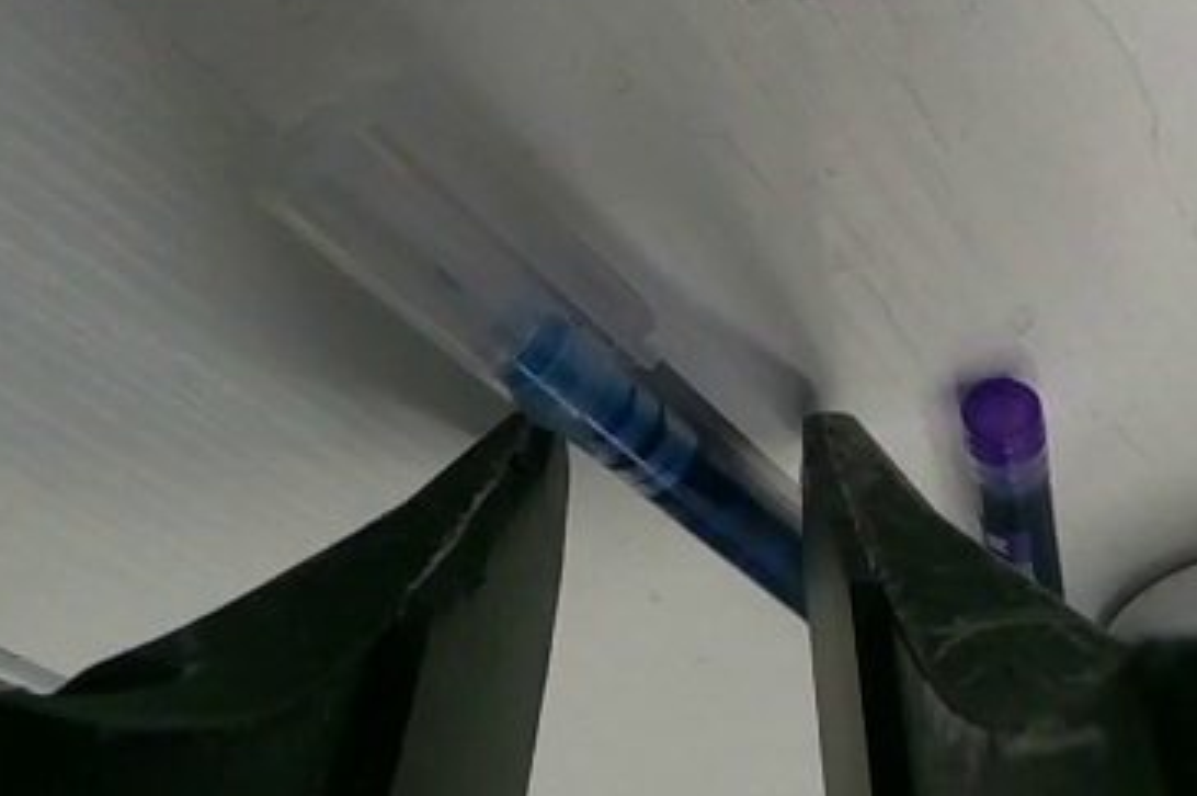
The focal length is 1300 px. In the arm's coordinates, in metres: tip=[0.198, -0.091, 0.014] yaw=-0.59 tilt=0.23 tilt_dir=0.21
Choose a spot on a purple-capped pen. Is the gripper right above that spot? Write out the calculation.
Purple-capped pen: at (1004, 439)
Spot straight below the gripper: (678, 430)
Offset right in the picture ≈ 0.037 m
Offset up in the picture ≈ -0.001 m
Picture right, in the arm's axes = (cos(yaw), sin(yaw)) = (cos(-0.59), sin(-0.59)) = (0.831, -0.556)
Picture up, in the arm's axes = (-sin(yaw), cos(yaw)) = (0.556, 0.831)
Move = offset right × picture right + offset up × picture up = 0.037 × (0.831, -0.556) + (-0.001) × (0.556, 0.831) = (0.030, -0.021) m
Goal = tip + move = (0.198, -0.091) + (0.030, -0.021) = (0.228, -0.112) m
Distance to move = √(0.030² + (-0.021)²) = 0.037 m
Lined up (within 0.02 m)? 0.037 ≥ 0.02, so no
